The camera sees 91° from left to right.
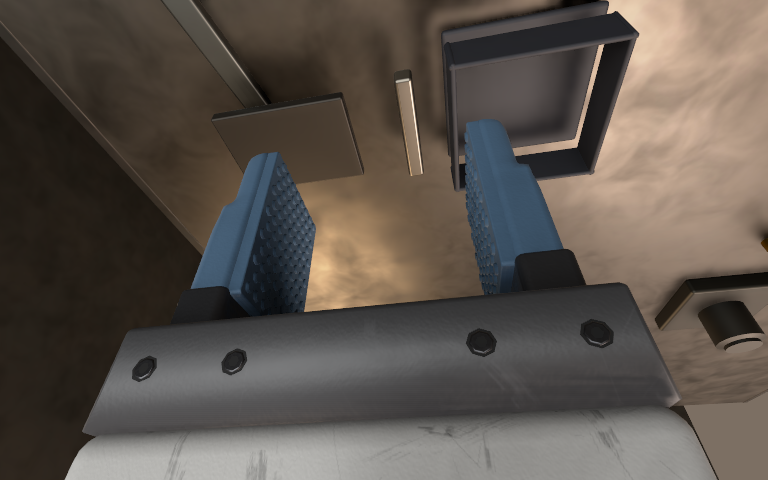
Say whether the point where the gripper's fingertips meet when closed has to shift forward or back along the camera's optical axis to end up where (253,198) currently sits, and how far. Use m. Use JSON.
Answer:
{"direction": "back", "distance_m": 0.024}

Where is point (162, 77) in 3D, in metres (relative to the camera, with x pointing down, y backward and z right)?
(-0.137, -0.319, -0.186)

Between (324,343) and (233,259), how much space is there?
0.039 metres

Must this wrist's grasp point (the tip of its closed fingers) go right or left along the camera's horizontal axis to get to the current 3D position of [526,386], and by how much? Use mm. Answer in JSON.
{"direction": "right", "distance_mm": 22}

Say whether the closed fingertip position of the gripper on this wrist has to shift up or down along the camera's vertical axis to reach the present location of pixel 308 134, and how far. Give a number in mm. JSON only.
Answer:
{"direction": "up", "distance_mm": 68}

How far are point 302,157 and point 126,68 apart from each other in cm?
15.8

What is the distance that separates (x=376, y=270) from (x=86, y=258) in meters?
1.065

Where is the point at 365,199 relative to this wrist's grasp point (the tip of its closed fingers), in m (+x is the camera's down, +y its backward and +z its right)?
(-0.026, -0.301, -0.020)

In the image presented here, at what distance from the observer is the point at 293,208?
0.126 metres

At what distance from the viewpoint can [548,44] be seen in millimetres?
248

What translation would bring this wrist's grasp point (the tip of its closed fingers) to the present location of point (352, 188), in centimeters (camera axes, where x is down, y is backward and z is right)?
(-3.7, -28.8, -3.4)

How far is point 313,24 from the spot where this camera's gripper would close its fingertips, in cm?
21.9

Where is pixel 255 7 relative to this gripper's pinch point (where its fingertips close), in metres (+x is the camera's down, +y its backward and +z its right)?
(-0.151, -0.148, -0.093)

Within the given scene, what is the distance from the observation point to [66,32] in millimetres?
290

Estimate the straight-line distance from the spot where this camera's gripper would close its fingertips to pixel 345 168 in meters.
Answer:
0.222

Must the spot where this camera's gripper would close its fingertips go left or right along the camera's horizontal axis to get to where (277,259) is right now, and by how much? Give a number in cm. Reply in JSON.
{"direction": "left", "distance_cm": 2.9}

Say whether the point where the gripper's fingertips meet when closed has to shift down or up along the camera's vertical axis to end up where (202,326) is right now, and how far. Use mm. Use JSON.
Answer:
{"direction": "down", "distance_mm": 37}

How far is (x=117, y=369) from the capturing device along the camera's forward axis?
7.1 centimetres

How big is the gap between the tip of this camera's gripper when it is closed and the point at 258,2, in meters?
0.229

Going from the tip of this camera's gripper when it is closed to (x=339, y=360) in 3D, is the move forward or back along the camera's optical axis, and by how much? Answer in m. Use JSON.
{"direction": "back", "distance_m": 0.066}
